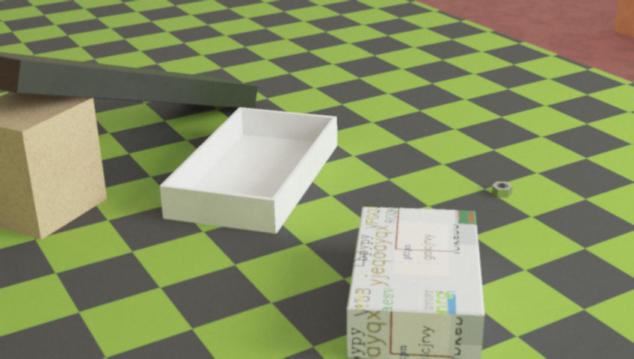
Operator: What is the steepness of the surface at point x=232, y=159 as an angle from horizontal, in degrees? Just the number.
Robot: 0
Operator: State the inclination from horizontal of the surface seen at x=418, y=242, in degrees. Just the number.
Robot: 0
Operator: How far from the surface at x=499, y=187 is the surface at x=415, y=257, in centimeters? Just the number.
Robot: 13
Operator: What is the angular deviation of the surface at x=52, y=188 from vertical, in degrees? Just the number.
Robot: 0
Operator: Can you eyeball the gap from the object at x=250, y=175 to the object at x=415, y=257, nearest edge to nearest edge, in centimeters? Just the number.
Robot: 5
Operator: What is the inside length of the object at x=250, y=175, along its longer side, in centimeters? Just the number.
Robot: 11
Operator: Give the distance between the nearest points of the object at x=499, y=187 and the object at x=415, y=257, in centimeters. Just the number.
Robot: 7
